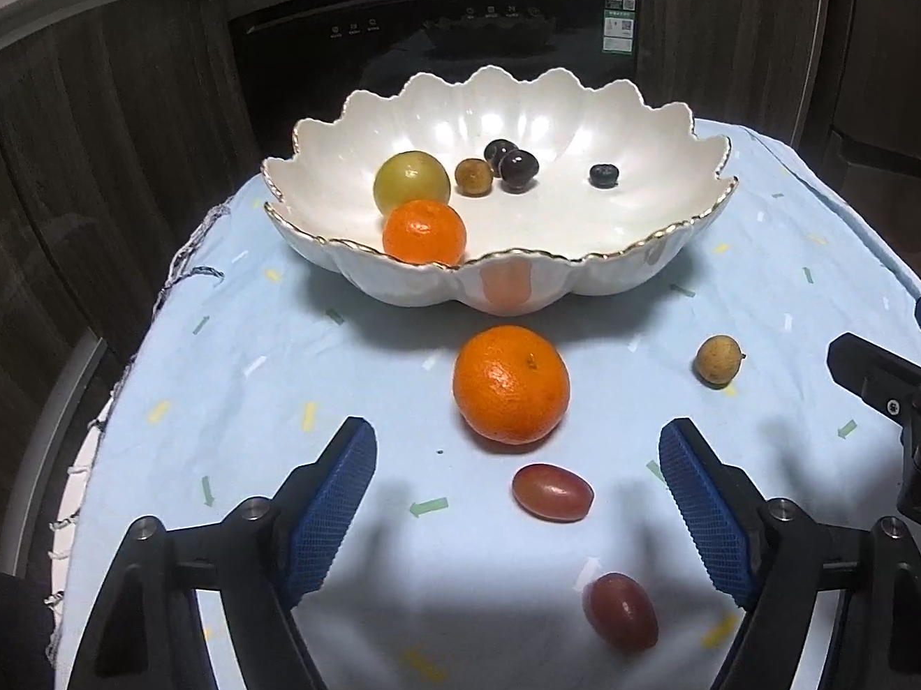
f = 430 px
Prompt: The larger orange seen at [507, 377] is the goal; which way does the blueberry seen at [519, 166] move relative to the camera: farther or closer?
Response: closer

Prompt: When the larger orange seen at [507, 377] is moved to the blueberry seen at [519, 166], is the motion up or down in the image?
Response: up

Prompt: Is the larger orange seen at [507, 377] thinner than 3 in in width? True or false?
Response: true

